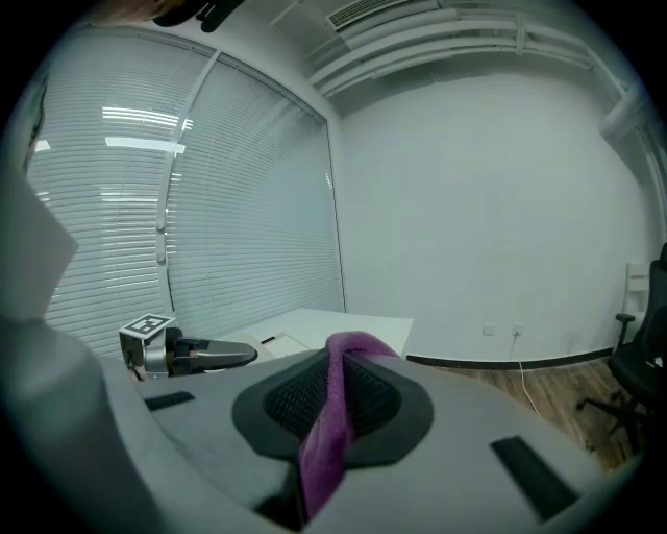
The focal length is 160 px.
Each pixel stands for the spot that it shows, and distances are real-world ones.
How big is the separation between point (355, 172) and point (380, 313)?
1.287 metres

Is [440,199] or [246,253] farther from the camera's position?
[440,199]

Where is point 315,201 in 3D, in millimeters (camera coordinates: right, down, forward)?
(-154, -490, 1100)

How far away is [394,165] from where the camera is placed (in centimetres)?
114.6

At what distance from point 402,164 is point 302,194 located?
86.8 cm

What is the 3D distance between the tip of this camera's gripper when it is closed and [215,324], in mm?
673

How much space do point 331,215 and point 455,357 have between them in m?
1.612

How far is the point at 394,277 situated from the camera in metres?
1.225

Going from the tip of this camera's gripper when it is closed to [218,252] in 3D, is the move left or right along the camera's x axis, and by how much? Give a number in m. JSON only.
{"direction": "left", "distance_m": 0.485}

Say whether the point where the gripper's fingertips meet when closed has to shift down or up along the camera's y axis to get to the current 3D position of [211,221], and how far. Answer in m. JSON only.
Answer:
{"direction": "up", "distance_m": 0.247}

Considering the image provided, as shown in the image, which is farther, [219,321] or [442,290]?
[442,290]

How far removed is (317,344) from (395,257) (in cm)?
97.2

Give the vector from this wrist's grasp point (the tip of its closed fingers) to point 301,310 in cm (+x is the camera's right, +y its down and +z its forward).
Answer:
(-18.4, 17.9, 74.1)

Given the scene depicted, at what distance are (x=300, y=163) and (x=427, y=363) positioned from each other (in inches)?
77.61

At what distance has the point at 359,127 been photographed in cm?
129.2

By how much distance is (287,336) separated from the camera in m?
0.381

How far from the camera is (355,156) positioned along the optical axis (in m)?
1.314

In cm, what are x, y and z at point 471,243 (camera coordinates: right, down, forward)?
(98.0, -18.1, 92.9)

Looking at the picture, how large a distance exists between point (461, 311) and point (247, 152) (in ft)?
5.743

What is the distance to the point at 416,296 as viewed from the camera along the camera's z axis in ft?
3.822

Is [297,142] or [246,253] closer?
[246,253]

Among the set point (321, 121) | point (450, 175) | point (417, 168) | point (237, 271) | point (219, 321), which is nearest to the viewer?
point (219, 321)

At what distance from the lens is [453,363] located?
108.8cm

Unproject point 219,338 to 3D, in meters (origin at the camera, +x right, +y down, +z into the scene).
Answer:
(-0.462, 0.277, 0.510)

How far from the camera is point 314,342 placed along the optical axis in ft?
1.554

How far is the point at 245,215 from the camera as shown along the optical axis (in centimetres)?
67.1

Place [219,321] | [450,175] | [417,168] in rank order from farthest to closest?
[417,168] > [450,175] > [219,321]
